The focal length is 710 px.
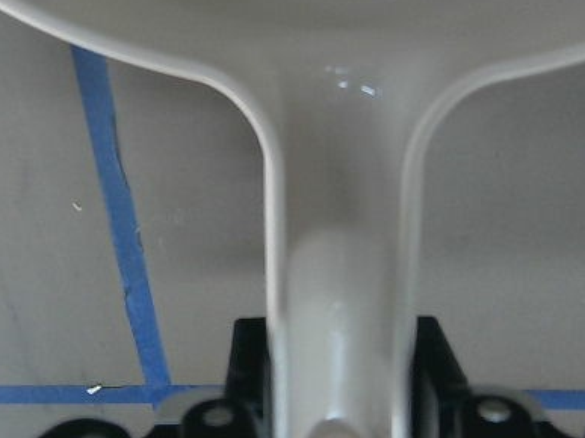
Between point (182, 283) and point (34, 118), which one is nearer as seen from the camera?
point (34, 118)

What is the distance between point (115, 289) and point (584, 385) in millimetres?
177

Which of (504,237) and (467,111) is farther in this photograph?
(504,237)

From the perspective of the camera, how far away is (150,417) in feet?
0.95

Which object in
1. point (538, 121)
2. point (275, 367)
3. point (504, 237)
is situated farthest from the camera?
point (504, 237)

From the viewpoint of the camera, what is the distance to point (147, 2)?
0.17m

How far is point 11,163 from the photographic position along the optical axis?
0.23 metres

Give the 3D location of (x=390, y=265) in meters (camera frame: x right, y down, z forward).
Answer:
(0.022, 0.010, 0.157)

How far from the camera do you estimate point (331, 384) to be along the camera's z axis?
16.3 cm

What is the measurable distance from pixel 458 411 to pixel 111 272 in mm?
166

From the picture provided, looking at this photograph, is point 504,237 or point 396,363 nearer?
point 396,363

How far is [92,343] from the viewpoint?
27.2 centimetres

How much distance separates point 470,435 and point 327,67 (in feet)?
0.29

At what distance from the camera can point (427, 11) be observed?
0.561ft

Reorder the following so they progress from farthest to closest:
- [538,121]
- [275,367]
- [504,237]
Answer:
[504,237] → [538,121] → [275,367]

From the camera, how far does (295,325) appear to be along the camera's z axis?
0.525 ft

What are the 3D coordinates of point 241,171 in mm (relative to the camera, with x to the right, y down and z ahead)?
(-17, -16, 230)

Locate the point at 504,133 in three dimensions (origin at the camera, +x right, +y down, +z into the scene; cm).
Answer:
(6.5, -2.6, 21.7)

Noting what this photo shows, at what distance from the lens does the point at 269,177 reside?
153 mm

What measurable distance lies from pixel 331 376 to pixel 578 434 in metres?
0.16

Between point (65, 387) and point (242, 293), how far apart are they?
8.8 centimetres

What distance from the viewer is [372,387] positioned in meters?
0.16

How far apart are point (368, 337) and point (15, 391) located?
186 mm
